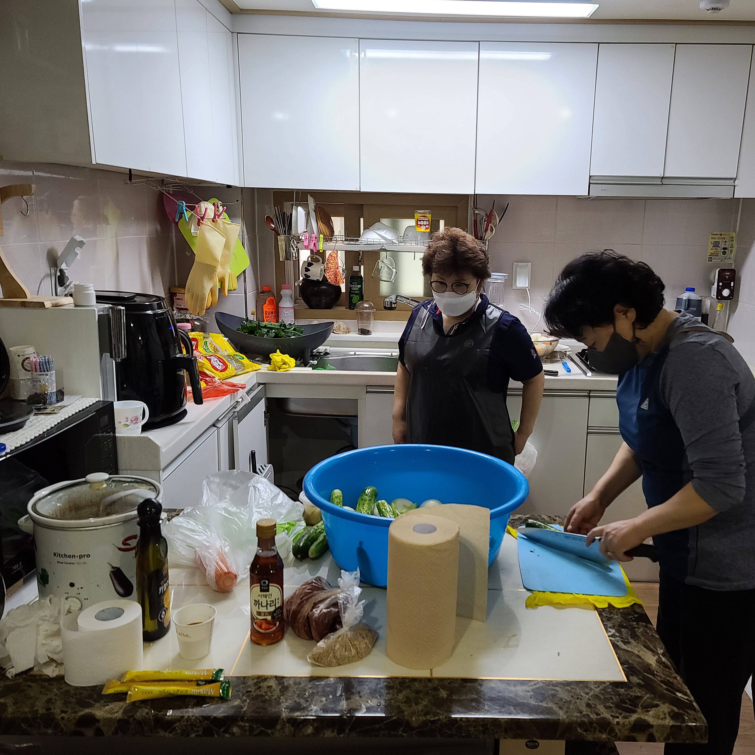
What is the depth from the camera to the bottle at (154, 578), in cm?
127.5
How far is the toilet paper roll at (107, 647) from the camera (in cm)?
121.5
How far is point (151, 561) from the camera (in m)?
1.25
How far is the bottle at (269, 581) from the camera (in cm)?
128.1
